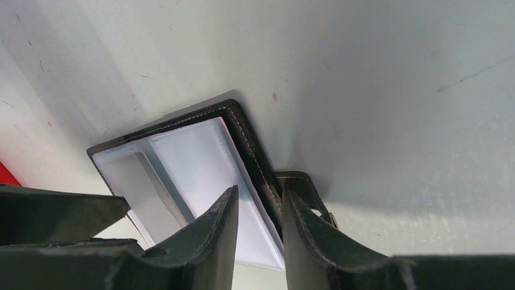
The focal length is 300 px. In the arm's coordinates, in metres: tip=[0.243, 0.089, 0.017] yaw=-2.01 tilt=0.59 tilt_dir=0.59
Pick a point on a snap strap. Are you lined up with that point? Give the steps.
Snap strap: at (309, 191)
Where the gripper would land: (260, 192)
Offset right in the image ≈ 0.023 m
Offset up in the image ≈ 0.007 m
Image right, in the arm's axes = (cos(yaw), sin(yaw)) = (cos(-2.01), sin(-2.01)) = (-0.425, -0.905)
Image up, in the arm's axes = (-sin(yaw), cos(yaw)) = (0.905, -0.425)
Move = offset right * image right + offset up * image up = 0.023 * (-0.425, -0.905) + 0.007 * (0.905, -0.425) = (-0.003, -0.024) m
New position = tip + move = (0.243, 0.089) + (-0.003, -0.024) = (0.240, 0.065) m
Distance to move = sqrt((-0.003)^2 + (-0.024)^2) = 0.024 m
Lined up (within 0.02 m)? 0.024 >= 0.02, so no
